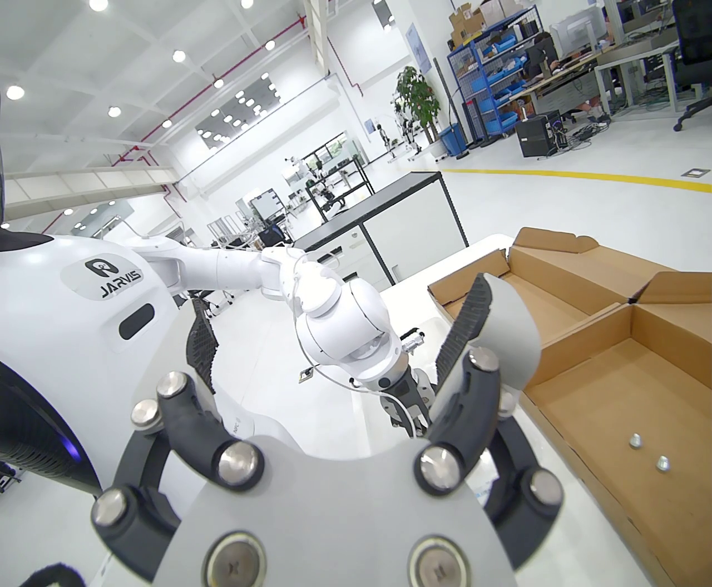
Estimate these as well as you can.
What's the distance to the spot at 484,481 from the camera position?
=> About 0.35 m
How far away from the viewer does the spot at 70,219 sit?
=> About 5.64 m
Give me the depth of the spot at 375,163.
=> About 6.27 m
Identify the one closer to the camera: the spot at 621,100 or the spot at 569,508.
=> The spot at 569,508
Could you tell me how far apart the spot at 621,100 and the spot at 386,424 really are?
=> About 4.67 m
